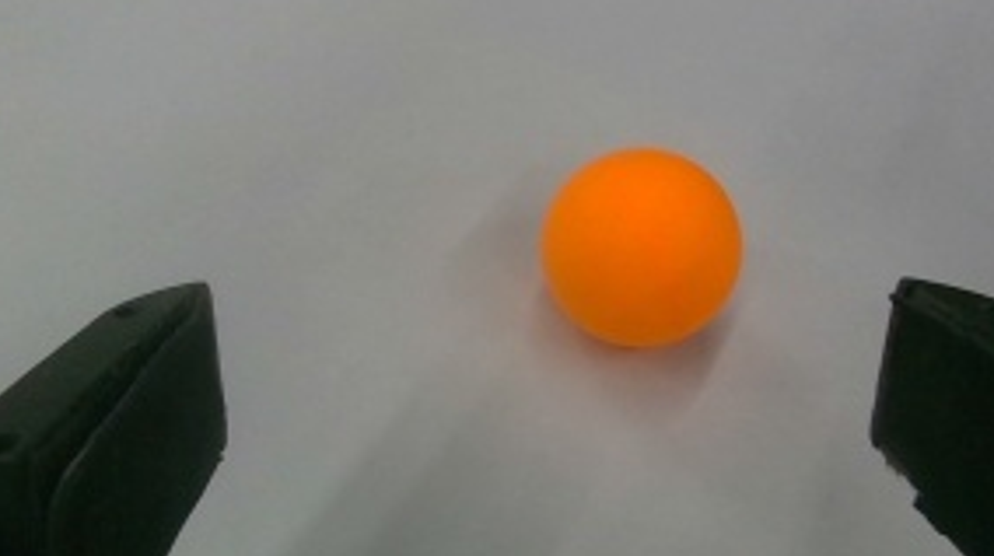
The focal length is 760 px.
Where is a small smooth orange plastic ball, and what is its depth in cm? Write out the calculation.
Pixel: (638, 246)
Edges: (544, 248), (740, 248)
Apparent size = 740 - 544 = 196 px
Actual size ≈ 3.7 cm
Distance from the camera = focal length × actual size / apparent size = 760 × 3.7 / 196 = 14.3 cm
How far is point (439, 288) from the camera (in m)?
0.168
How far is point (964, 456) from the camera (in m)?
0.068
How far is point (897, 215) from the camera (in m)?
0.199
